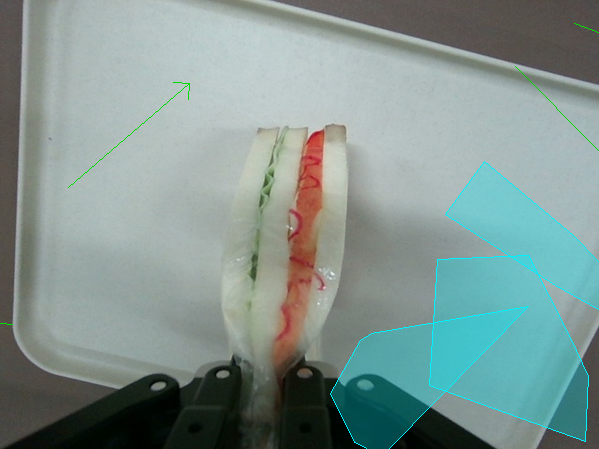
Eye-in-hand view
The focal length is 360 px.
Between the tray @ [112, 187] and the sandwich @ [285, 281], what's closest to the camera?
the sandwich
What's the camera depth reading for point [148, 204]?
about 9.3in
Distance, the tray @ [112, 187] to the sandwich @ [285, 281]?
about 6.3in
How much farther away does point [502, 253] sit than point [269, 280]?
about 3.8in
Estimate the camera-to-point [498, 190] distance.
about 8.8in
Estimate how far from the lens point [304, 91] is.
about 8.5in
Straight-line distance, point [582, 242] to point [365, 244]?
about 5.4in
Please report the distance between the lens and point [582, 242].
about 9.1in
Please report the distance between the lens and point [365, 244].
about 9.3in
